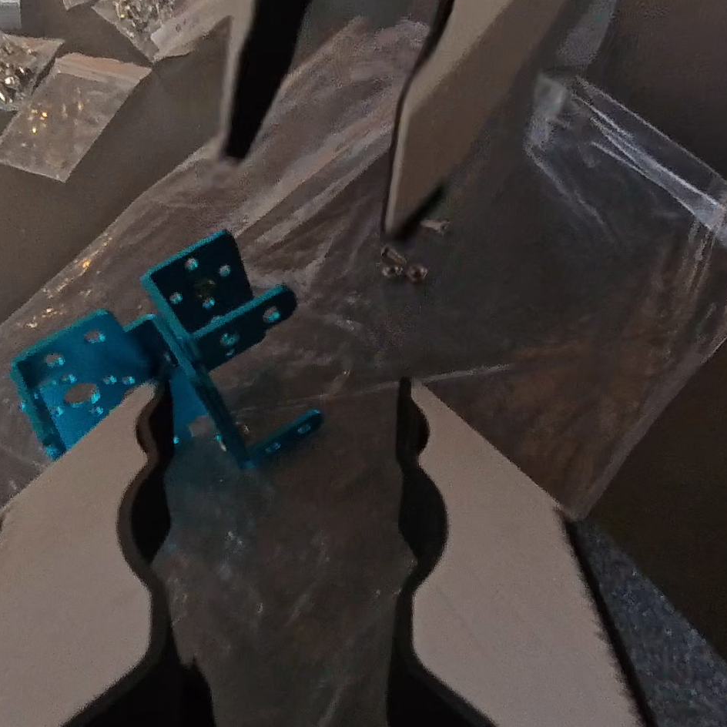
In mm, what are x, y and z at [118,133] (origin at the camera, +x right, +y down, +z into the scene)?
(-93, -83, 236)

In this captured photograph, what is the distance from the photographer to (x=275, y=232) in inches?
8.28

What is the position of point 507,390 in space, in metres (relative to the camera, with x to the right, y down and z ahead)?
(0.039, 0.010, 0.180)

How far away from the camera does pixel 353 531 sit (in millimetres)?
161

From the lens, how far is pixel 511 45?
0.12 metres

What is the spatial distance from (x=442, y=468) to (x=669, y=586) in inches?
3.39

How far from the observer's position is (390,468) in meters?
0.17

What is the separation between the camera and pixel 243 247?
208 mm

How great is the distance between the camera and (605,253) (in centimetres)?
20.2

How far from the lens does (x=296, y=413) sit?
17.8 centimetres

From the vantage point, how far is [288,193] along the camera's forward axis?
21.8cm

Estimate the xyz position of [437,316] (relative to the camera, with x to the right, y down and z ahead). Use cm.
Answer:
(2.1, -1.2, 19.3)

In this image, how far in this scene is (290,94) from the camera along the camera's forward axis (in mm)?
241
